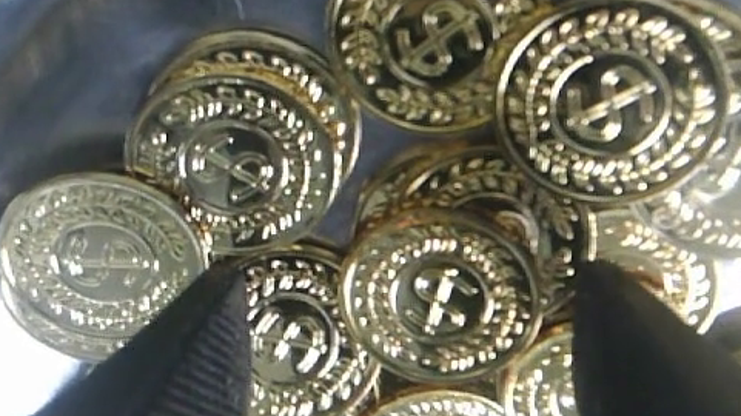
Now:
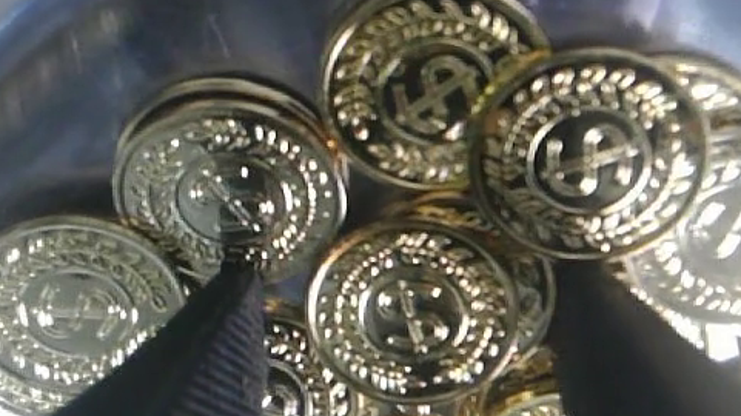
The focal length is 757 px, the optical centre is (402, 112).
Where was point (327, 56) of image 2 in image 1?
[332, 3]
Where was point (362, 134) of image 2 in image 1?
[369, 79]
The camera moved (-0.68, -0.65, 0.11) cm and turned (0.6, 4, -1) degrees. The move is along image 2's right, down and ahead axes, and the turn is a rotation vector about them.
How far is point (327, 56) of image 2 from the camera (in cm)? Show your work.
Match in image 1: (332, 3)
Lens distortion: small
Without the rotation = (332, 3) rotated by (-0.6, -4, 1) degrees = (280, 8)
Shift in y = 8 - 56 = -48 px
Pixels from centre = 8 - 112 = -104 px
Depth = (focal length * move down - pixels from centre * move ahead) / shift = (757 * (-0.65) - (-104) * 0.11) / (-48) = (-492.05 - (-11.44)) / (-48) = -480.61 / (-48) = 10.0 cm
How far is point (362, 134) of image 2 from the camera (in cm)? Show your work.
Match in image 1: (369, 79)
Lens distortion: small
Without the rotation = (369, 79) rotated by (-0.6, -4, 1) degrees = (316, 86)
Shift in y = 86 - 134 = -48 px
Pixels from centre = 86 - 112 = -26 px
Depth = (focal length * move down - pixels from centre * move ahead) / shift = (757 * (-0.65) - (-26) * 0.11) / (-48) = (-492.05 - (-2.86)) / (-48) = -489.19 / (-48) = 10.2 cm
